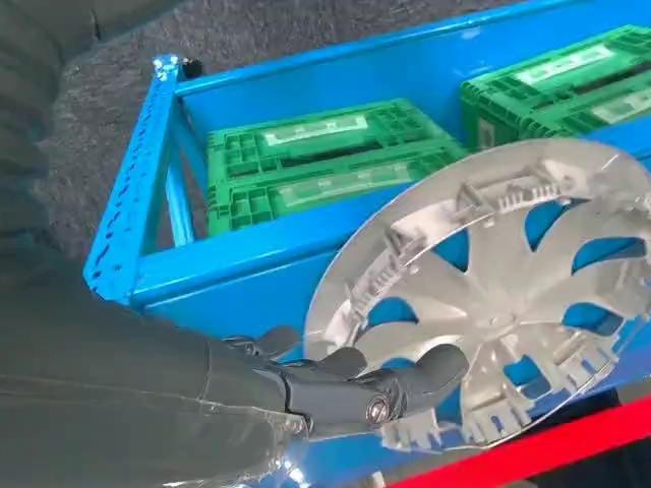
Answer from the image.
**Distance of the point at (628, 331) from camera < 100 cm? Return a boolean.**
true

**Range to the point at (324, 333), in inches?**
about 14.1 in

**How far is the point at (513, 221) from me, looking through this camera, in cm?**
about 34.0 cm

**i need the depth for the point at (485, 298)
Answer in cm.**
about 39.1 cm

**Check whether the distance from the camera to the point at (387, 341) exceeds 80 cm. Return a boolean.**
false

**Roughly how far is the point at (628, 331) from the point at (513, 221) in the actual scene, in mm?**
about 260 mm

